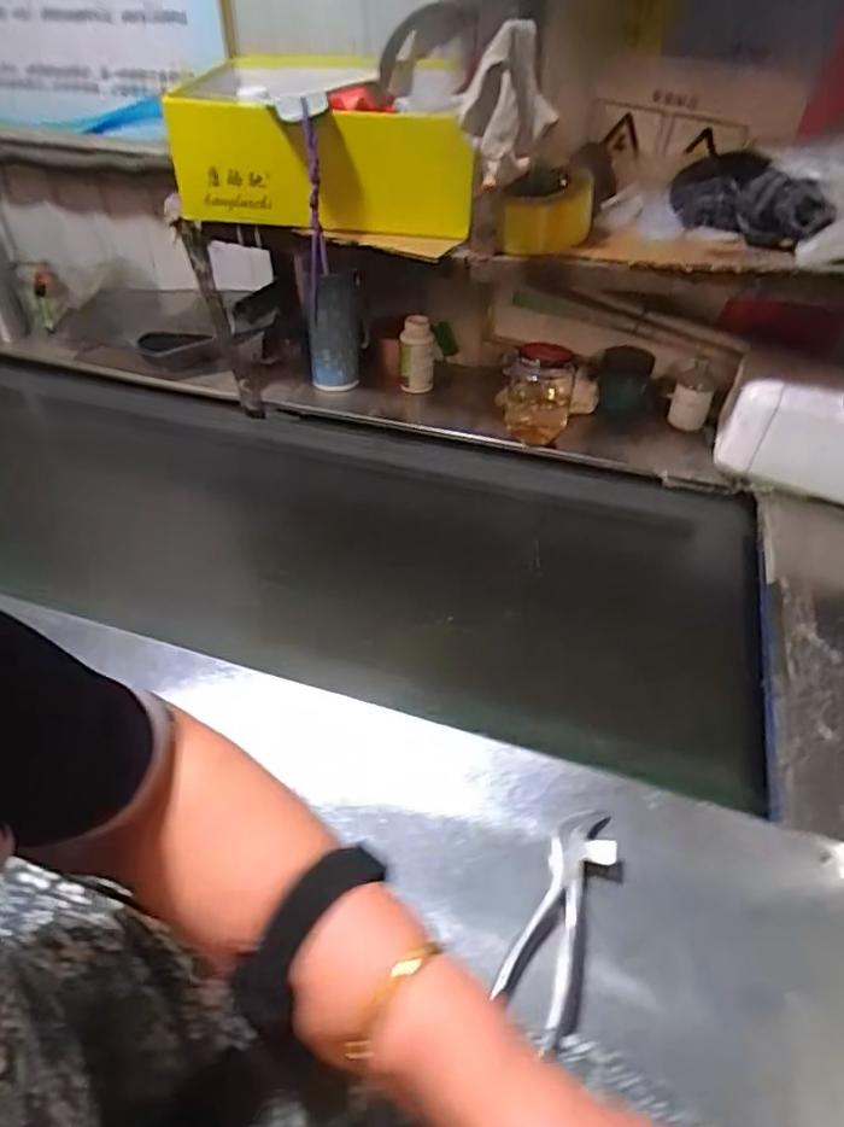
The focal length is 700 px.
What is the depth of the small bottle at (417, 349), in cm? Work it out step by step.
Opposite edges: (416, 314), (416, 394)
True size ~ 12.0 cm
Size in the image = 394 - 314 = 80 px
Distance from the camera = focal length * true size / size in the image = 700 * 12.0 / 80 = 105.0 cm
